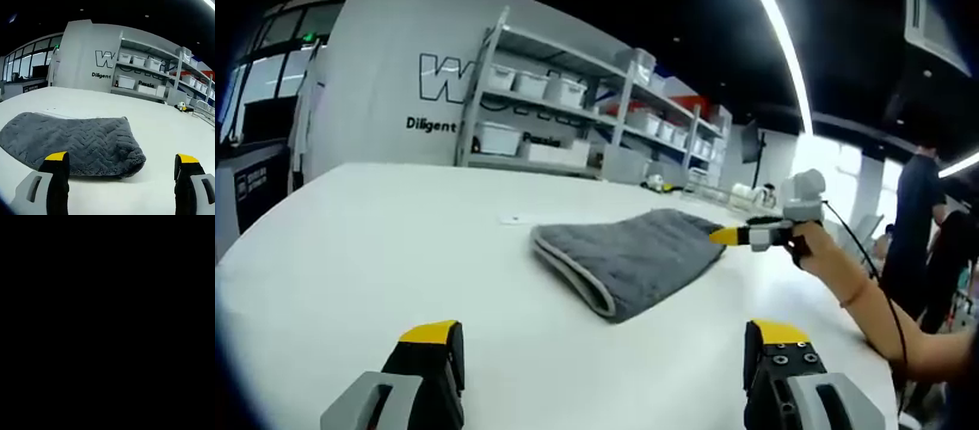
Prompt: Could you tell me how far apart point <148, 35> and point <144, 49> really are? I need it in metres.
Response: 0.70 m

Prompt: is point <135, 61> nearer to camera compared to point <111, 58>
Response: yes

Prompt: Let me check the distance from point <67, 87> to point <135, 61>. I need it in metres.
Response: 1.87 m

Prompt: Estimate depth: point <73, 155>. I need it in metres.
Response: 0.14 m

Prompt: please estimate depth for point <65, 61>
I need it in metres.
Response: 2.23 m

